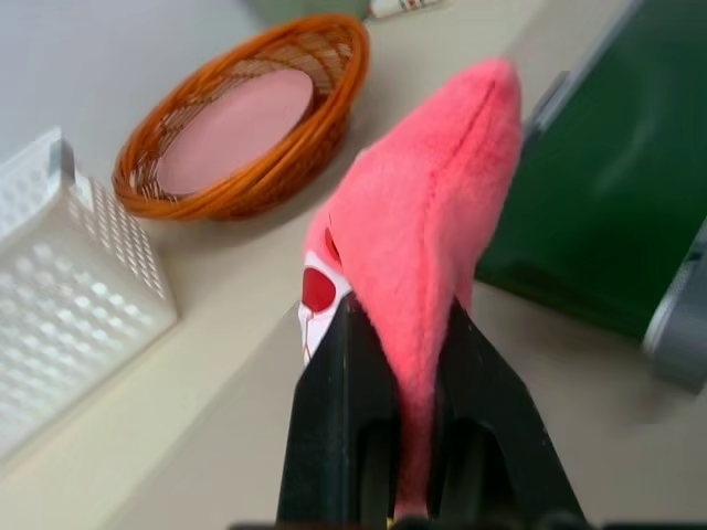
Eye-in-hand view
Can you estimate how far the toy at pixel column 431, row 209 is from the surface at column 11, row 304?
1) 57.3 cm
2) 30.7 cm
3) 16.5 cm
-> 2
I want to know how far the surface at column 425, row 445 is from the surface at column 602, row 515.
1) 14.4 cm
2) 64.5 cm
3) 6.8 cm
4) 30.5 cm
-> 1
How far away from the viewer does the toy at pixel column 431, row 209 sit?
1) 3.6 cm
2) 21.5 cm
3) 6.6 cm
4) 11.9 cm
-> 3
